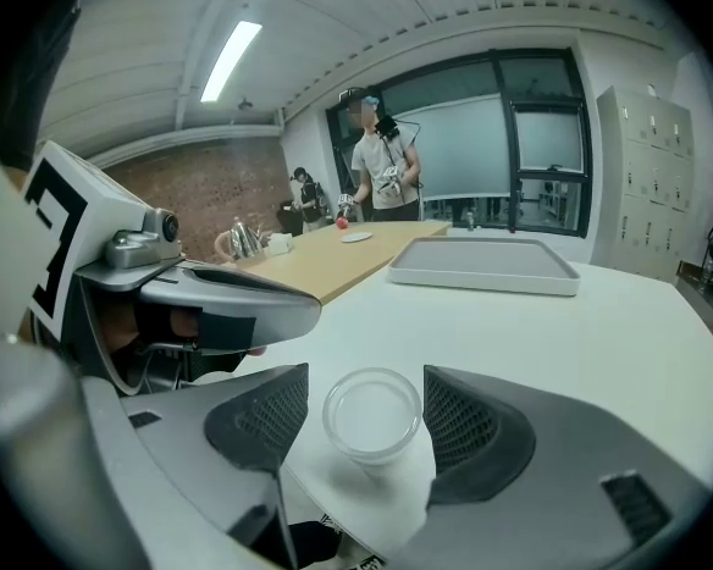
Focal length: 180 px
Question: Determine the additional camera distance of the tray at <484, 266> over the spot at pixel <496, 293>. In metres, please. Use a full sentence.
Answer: Measured from the camera, the tray at <484, 266> sits behind the spot at pixel <496, 293> by 0.07 m.

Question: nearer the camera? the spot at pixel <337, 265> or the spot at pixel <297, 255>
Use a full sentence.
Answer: Between the spot at pixel <297, 255> and the spot at pixel <337, 265>, the nearer to the camera turns out to be the spot at pixel <337, 265>.

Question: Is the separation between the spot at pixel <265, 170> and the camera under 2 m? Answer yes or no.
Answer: No.

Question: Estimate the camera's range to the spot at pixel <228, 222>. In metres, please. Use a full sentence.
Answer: Along the camera's viewing axis, the spot at pixel <228, 222> is 2.66 m out.

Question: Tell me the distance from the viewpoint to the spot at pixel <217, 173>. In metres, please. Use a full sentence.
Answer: The estimated depth of the spot at pixel <217, 173> from the camera is 2.32 m.

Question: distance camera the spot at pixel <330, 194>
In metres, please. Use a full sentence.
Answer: The spot at pixel <330, 194> lies at roughly 2.87 m from the camera.

